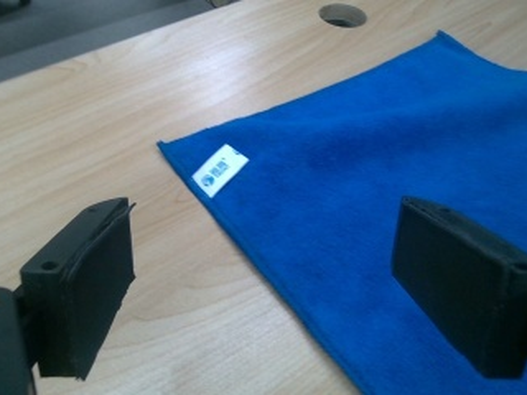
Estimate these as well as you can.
Could you tell me how long the small white tag at (224,163) is in the real world? No need to be exact.

Measured along its longest side, the small white tag at (224,163) is about 3 centimetres.

Tell me the distance from the camera to the blue towel at (443,129). No need to be exact.

Looking through the camera, the blue towel at (443,129) is about 26 centimetres away.

How far into the scene is the small white tag at (224,163), counting from the camera? No need to be exact.

The distance from the camera to the small white tag at (224,163) is 23 centimetres.

